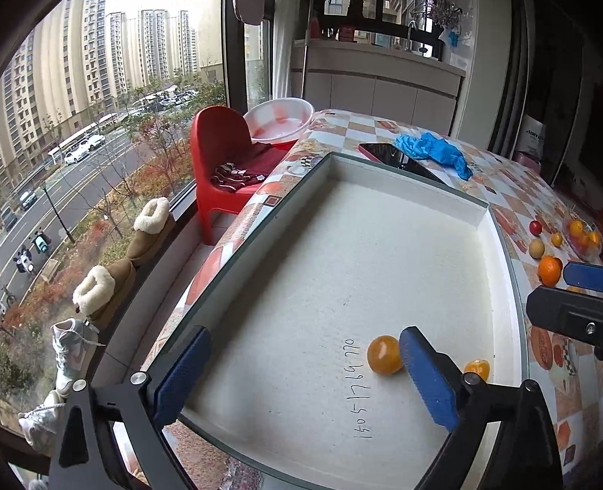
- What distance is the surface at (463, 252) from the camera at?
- I'd say 8.1 inches.
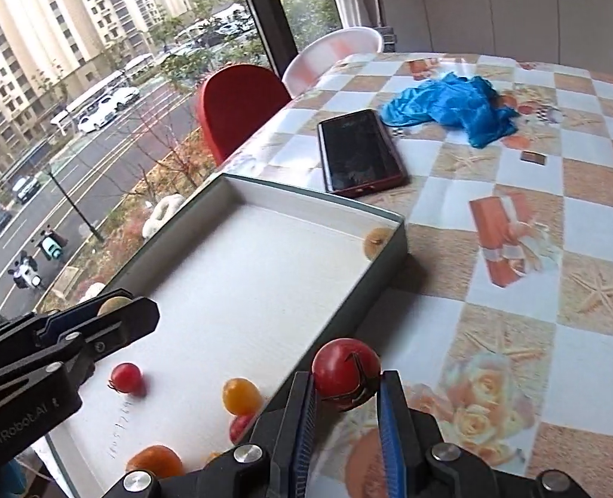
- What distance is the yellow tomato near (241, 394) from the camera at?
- I'd say 8.0 inches.
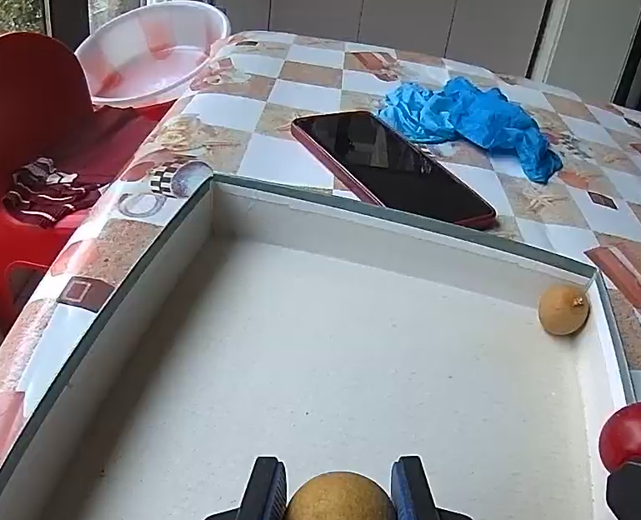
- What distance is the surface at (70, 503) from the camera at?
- I'd say 5.8 inches.
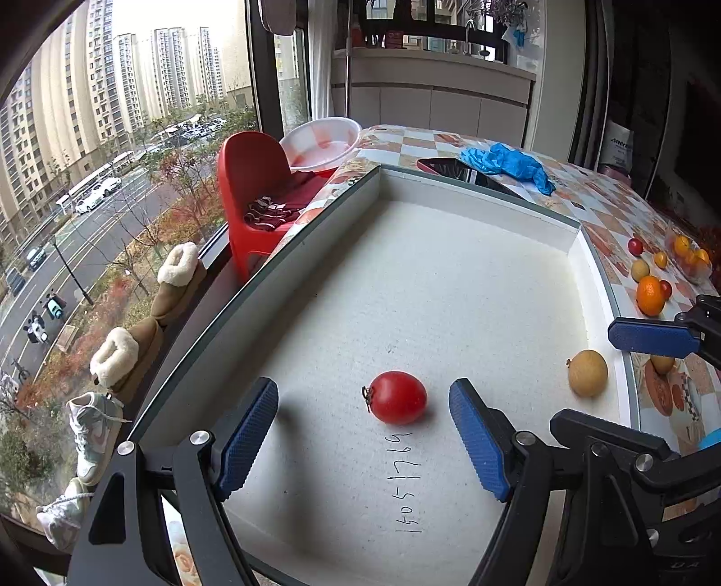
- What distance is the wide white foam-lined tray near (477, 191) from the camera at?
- I'd say 9.0 inches.
